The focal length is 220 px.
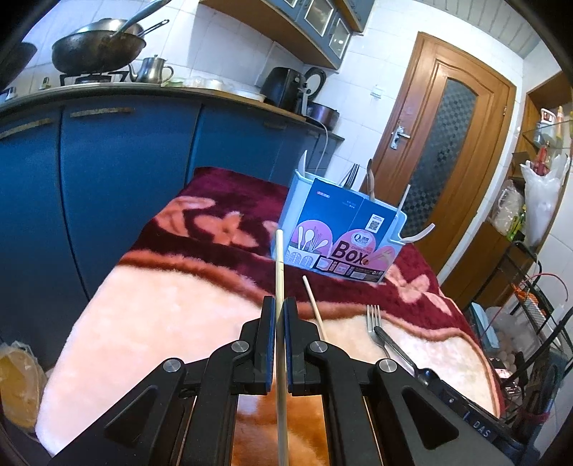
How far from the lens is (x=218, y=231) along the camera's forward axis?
1.061 ft

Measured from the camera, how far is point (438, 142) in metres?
1.114

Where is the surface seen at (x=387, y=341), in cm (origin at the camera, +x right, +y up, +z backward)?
(12.5, -11.3, -22.2)

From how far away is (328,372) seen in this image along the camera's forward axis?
65 mm

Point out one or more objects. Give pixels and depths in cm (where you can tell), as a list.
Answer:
- steel fork (374,319): 25.1 cm
- wire rack (530,305)
- wooden door (441,150): 112.4 cm
- black spoon (398,348): 21.9 cm
- blue-and-pink utensil box (344,233): 27.2 cm
- pale wooden chopstick (279,258)

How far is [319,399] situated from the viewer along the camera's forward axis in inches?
5.94

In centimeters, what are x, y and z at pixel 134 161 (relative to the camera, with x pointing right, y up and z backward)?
(-36.0, 20.5, -42.7)

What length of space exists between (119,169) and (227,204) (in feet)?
1.006

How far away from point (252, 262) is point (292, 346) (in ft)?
0.651

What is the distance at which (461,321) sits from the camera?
0.304 meters

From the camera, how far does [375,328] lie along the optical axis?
0.776ft

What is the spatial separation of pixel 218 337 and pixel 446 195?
165.2cm

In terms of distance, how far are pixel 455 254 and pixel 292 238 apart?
5.253ft

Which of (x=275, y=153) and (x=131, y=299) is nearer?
(x=131, y=299)

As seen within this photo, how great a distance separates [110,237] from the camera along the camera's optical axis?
46.7 centimetres

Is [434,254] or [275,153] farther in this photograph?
[434,254]

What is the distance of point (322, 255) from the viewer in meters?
0.290

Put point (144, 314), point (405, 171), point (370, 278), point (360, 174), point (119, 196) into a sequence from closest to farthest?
point (144, 314), point (370, 278), point (119, 196), point (405, 171), point (360, 174)
